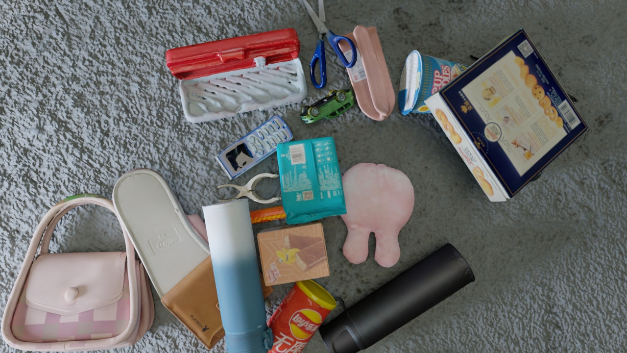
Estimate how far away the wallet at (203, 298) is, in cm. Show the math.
Opposite edges: (195, 336), (260, 275)
True size ≈ 13.3 cm
Apparent size = √((260 - 195)² + (336 - 275)²) = 89 px
Focal length ≈ 450 px
Distance from the camera = focal length × true size / apparent size = 450 × 13.3 / 89 = 67.2 cm
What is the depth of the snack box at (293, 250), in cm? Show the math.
Opposite edges: (260, 259), (326, 248)
True size ≈ 10.1 cm
Apparent size = √((326 - 260)² + (259 - 248)²) = 67 px
Distance from the camera = focal length × true size / apparent size = 450 × 10.1 / 67 = 67.8 cm
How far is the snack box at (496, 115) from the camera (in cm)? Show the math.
Opposite edges: (470, 65), (542, 171)
True size ≈ 18.5 cm
Apparent size = √((542 - 470)² + (171 - 65)²) = 128 px
Distance from the camera = focal length × true size / apparent size = 450 × 18.5 / 128 = 65.0 cm
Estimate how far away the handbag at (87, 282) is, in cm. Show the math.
Opposite edges: (77, 194), (77, 351)
True size ≈ 23.9 cm
Apparent size = 351 - 194 = 157 px
Distance from the camera = focal length × true size / apparent size = 450 × 23.9 / 157 = 68.5 cm
